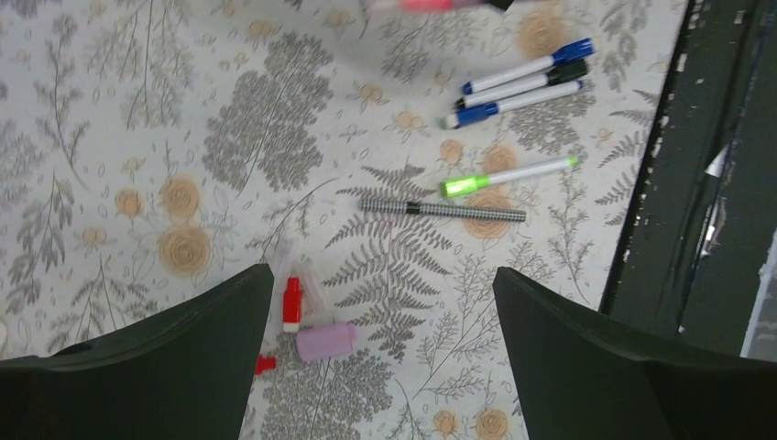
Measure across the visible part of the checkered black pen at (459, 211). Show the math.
Physical size ≈ 12.8 cm
Edges: (361, 204), (525, 217)
Size in pixels = √((525 - 361)² + (217 - 204)²) = 165 px
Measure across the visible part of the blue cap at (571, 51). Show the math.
Physical size ≈ 3.1 cm
Edges: (553, 58), (592, 45)
Size in pixels = √((592 - 553)² + (58 - 45)²) = 41 px
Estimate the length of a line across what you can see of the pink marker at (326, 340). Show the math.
Physical size ≈ 2.3 cm
Edges: (323, 326), (330, 356)
Size in pixels = √((330 - 323)² + (356 - 326)²) = 31 px
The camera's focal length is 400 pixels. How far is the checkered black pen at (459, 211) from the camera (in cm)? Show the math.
Depth = focal length × physical size / size in pixels = 400 × 12.8 / 165 = 31.0 cm
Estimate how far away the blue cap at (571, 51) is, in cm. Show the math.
Depth = focal length × physical size / size in pixels = 400 × 3.1 / 41 = 30.2 cm
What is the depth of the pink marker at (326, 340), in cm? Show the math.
Depth = focal length × physical size / size in pixels = 400 × 2.3 / 31 = 29.7 cm
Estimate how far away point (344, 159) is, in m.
0.306
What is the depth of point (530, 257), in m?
0.319
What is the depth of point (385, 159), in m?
0.308
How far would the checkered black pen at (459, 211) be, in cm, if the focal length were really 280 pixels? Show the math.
Depth = focal length × physical size / size in pixels = 280 × 12.8 / 165 = 21.7 cm
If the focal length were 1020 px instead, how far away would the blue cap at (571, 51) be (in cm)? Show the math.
Depth = focal length × physical size / size in pixels = 1020 × 3.1 / 41 = 77.1 cm
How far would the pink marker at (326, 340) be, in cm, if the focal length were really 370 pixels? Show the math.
Depth = focal length × physical size / size in pixels = 370 × 2.3 / 31 = 27.5 cm
